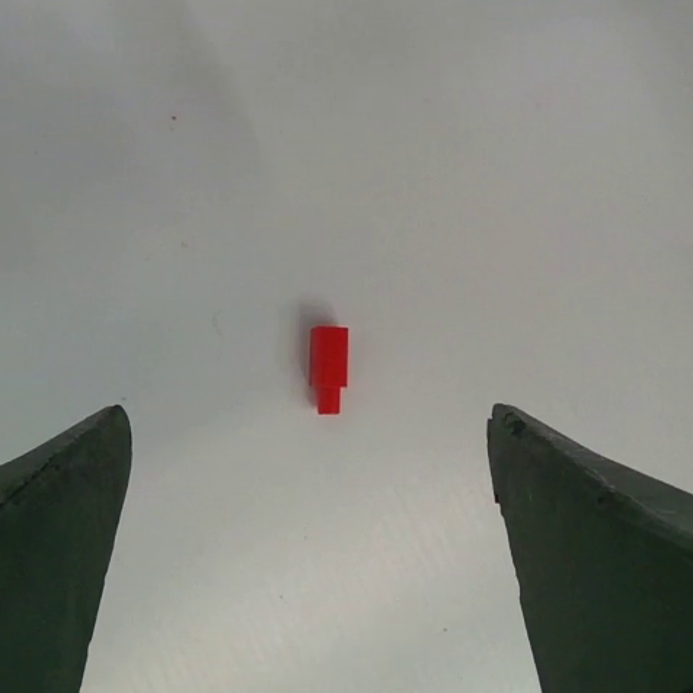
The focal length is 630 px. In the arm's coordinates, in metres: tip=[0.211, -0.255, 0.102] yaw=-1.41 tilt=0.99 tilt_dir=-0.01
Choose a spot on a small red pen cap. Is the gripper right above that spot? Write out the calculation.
Small red pen cap: at (328, 337)
Spot straight below the gripper: (250, 414)
Error right in the image ≈ 0.028 m
Error up in the image ≈ 0.029 m
Image right, in the arm's axes = (cos(yaw), sin(yaw)) = (cos(-1.41), sin(-1.41)) = (0.160, -0.987)
Image up, in the arm's axes = (-sin(yaw), cos(yaw)) = (0.987, 0.160)
Move = error right · image right + error up · image up = 0.028 · (0.160, -0.987) + 0.029 · (0.987, 0.160) = (0.033, -0.023) m
Target = tip + move = (0.211, -0.255) + (0.033, -0.023) = (0.244, -0.278) m
Length of the move = √(0.033² + (-0.023)²) = 0.040 m
Lined up (within 0.02 m)? 0.040 ≥ 0.02, so no
